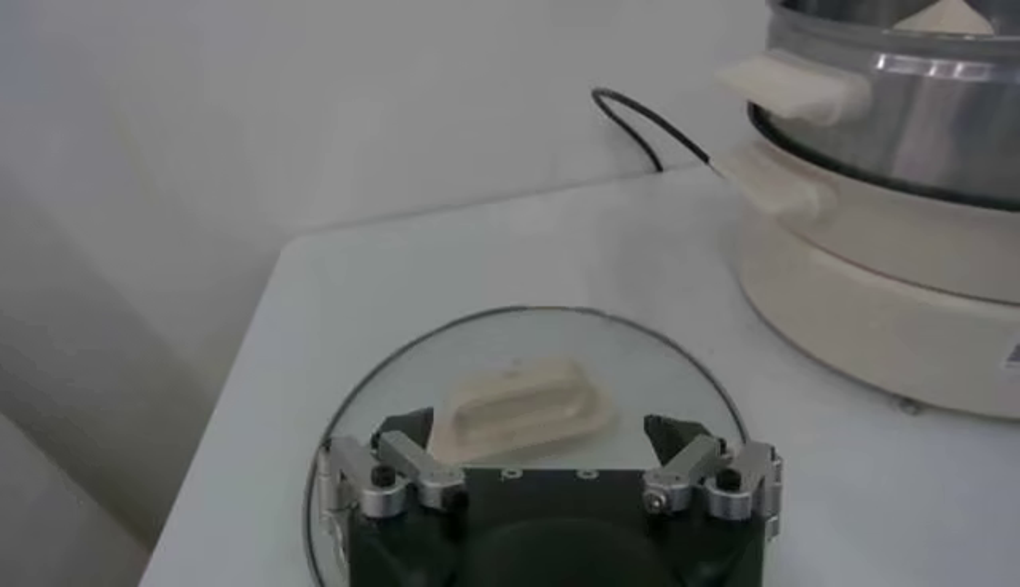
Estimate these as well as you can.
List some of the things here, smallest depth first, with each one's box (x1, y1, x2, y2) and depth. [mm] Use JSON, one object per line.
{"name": "glass pot lid", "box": [303, 308, 746, 587], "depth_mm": 379}
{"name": "black power cord", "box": [591, 88, 711, 172], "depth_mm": 505}

